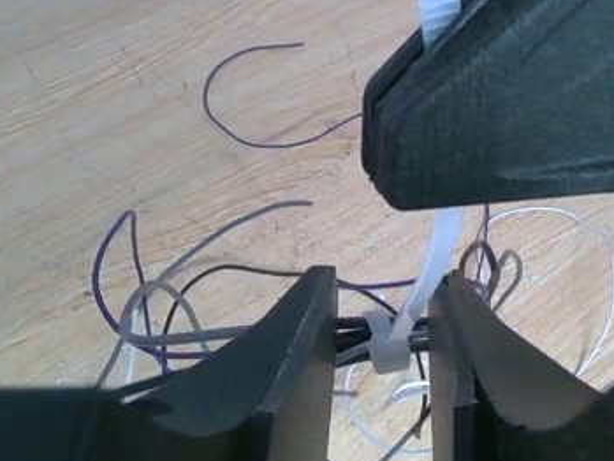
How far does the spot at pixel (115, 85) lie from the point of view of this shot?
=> 468 mm
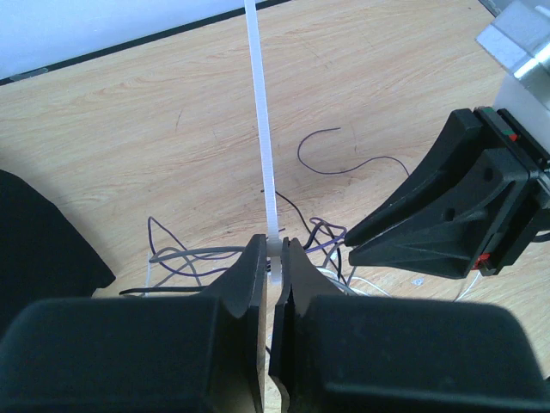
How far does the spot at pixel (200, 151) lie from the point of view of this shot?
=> 494 mm
